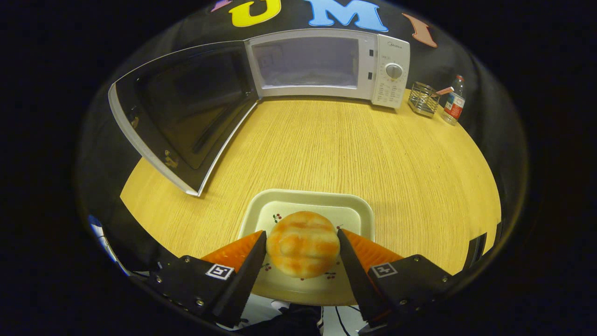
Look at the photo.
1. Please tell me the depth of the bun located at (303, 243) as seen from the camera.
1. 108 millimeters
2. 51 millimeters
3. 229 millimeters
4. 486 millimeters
1
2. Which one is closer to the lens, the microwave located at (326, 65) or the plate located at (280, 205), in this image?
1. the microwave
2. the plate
2
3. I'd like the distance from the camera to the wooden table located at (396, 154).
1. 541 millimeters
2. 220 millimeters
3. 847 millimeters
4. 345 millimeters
2
